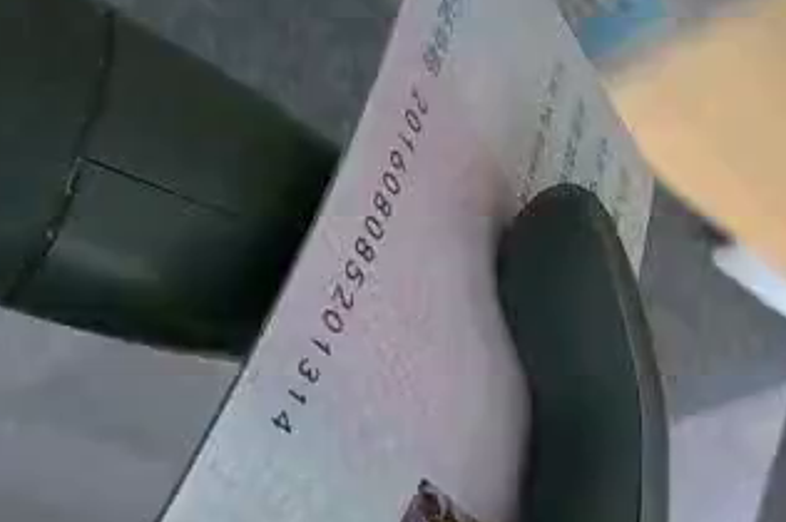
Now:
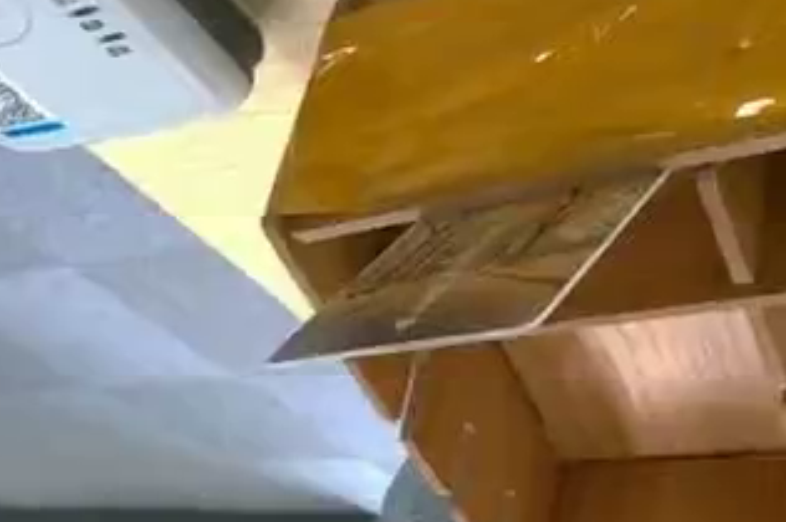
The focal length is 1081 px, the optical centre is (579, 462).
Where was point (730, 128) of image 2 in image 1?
out of view
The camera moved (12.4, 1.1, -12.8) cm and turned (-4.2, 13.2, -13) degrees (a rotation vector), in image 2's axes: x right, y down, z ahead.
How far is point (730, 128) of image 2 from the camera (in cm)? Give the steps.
Match in image 1: out of view, so can't triangulate
Depth ~ 17.8 cm
